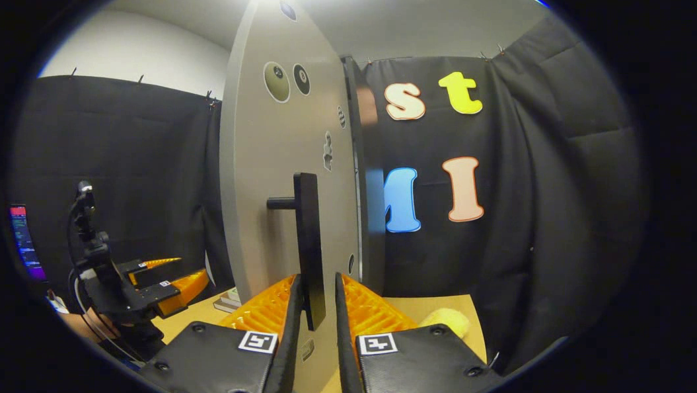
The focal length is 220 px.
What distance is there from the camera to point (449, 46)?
0.819 metres

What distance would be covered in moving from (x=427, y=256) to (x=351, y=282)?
0.812 meters

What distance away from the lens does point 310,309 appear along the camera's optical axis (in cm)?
13.3

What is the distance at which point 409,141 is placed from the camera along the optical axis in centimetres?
85.6

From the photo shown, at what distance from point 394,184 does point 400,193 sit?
0.158 feet

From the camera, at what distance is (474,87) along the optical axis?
2.546 feet

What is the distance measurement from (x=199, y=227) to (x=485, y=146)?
4.958 feet

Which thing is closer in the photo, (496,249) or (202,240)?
(496,249)

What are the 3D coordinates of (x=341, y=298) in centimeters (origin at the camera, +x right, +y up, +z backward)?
(-0.2, -6.6, -10.9)

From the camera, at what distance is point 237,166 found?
11.7 cm

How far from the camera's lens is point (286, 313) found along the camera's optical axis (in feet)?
0.293

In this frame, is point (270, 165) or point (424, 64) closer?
point (270, 165)

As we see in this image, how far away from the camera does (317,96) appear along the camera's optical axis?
254 mm

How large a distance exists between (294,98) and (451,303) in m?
0.944

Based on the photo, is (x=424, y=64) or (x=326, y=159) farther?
(x=424, y=64)

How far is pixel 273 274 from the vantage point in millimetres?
144

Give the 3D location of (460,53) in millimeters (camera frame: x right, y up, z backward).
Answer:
(677, 896, -811)

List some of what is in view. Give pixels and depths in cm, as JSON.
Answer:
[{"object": "dark bar handle", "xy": [308, 244], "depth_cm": 13.5}]
